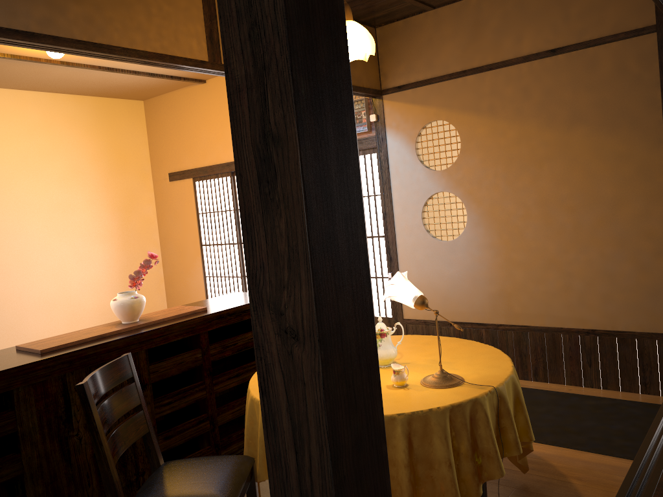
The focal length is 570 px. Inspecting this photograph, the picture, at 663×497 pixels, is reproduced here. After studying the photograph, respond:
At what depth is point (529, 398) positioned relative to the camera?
413 cm

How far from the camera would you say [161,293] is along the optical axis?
7336 millimetres

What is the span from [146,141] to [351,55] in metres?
5.08

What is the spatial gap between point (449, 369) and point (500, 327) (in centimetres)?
203

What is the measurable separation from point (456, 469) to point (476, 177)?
277 cm

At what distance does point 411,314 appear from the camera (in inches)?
202

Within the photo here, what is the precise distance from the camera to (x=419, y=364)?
2875mm

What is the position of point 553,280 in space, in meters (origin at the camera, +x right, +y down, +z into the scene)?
(1.67, 0.37, 4.32)

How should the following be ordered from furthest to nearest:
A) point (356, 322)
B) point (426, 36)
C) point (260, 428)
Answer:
point (426, 36) > point (260, 428) > point (356, 322)

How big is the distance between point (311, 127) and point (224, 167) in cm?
595

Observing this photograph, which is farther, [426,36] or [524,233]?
[426,36]

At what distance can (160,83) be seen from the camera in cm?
641

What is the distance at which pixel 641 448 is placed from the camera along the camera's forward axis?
7.57ft

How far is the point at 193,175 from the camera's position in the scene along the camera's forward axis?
22.3 ft

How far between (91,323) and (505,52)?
17.2 ft

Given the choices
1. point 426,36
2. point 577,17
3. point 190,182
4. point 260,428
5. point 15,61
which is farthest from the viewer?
point 190,182

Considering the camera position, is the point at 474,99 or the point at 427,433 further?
the point at 474,99

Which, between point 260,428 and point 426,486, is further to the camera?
point 260,428

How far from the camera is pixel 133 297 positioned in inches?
125

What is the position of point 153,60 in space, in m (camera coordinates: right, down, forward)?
(-1.00, -0.97, 3.24)

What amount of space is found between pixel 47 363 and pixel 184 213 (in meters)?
4.48

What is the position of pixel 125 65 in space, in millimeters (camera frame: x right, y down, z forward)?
(-1997, -1610, 5558)

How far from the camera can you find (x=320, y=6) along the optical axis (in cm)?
66
